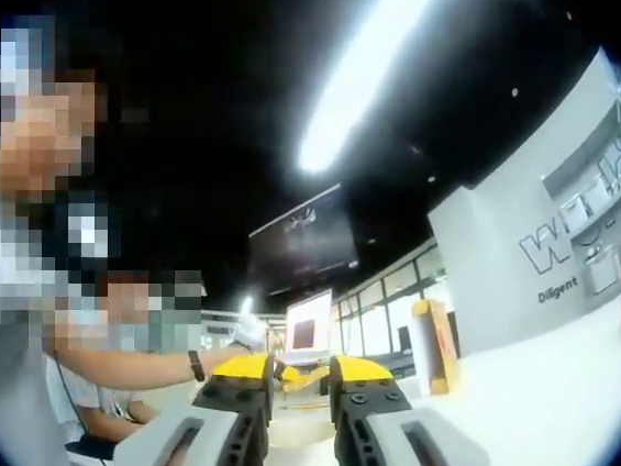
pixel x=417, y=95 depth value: 1.81 m
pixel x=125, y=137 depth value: 1.68 m
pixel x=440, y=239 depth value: 2.91 m
